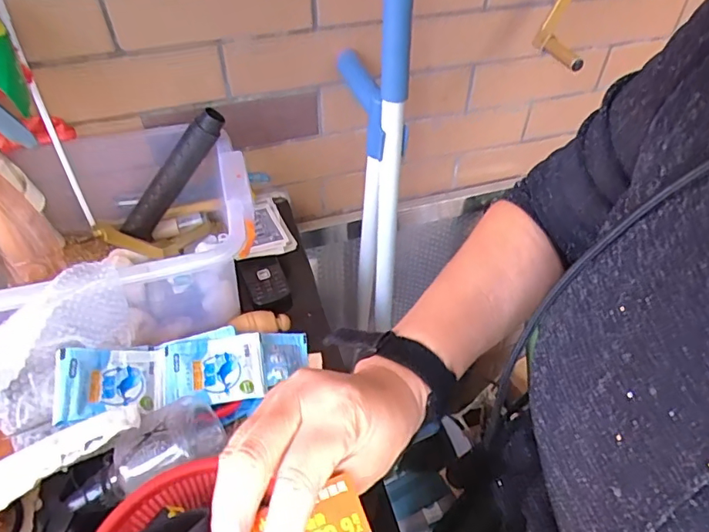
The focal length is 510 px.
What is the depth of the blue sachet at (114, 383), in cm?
44.0
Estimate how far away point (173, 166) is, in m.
0.54
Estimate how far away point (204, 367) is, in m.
0.46
